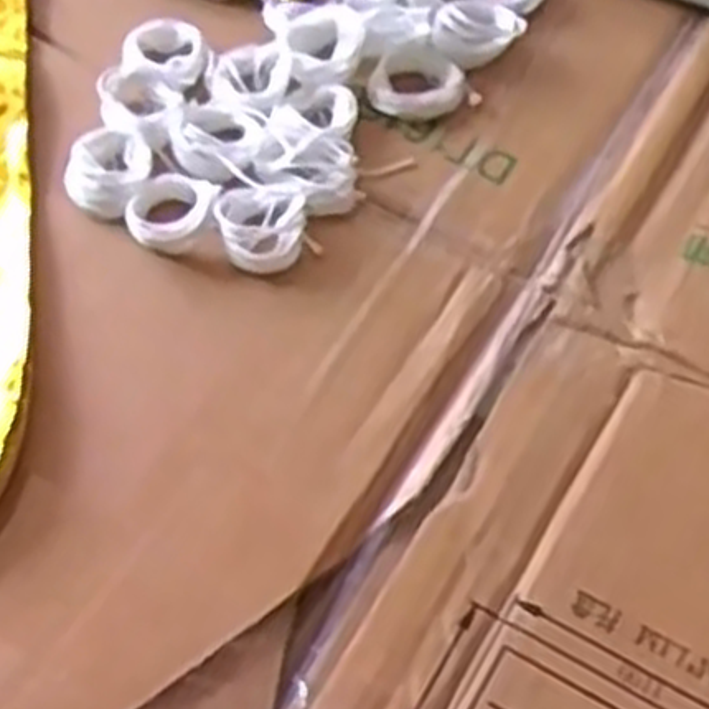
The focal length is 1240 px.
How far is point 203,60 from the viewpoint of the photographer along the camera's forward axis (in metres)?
0.42

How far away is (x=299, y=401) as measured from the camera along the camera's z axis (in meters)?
0.36

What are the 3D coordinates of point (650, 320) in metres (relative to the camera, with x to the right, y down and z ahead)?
(0.087, -0.010, 0.370)

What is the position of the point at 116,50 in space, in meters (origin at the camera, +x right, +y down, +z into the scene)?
(-0.081, -0.104, 0.421)

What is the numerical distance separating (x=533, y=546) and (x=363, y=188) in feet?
0.42

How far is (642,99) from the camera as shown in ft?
1.39

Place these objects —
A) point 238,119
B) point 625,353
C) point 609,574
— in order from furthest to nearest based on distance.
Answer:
1. point 238,119
2. point 625,353
3. point 609,574

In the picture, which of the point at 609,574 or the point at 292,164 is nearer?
the point at 609,574

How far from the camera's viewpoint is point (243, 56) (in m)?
0.42

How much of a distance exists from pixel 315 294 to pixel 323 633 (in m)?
0.10

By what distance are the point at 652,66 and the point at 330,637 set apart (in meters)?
0.23

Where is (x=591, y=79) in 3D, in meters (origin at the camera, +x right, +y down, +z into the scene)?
(0.080, -0.094, 0.427)

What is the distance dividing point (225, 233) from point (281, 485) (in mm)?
83

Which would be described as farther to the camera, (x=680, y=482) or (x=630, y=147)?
(x=630, y=147)

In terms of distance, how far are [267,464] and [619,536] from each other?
0.10 meters

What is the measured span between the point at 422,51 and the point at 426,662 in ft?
0.68

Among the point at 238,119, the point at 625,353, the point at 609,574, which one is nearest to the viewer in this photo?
the point at 609,574

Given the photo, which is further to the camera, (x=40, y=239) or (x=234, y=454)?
(x=40, y=239)

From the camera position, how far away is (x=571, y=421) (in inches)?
13.89

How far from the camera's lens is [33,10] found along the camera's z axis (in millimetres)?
440

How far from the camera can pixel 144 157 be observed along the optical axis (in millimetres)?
395

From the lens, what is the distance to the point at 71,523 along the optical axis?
33.6cm

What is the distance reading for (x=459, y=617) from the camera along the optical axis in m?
0.33
